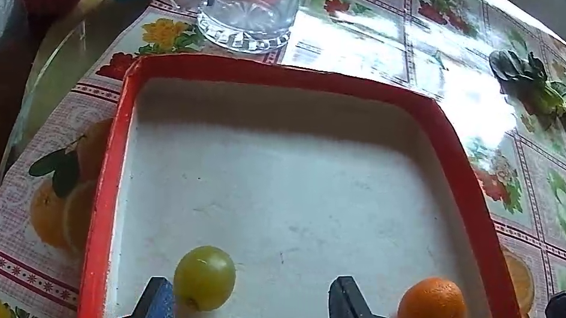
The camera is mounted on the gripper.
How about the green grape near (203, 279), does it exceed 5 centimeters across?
No.
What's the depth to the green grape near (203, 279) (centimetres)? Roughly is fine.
14 centimeters.
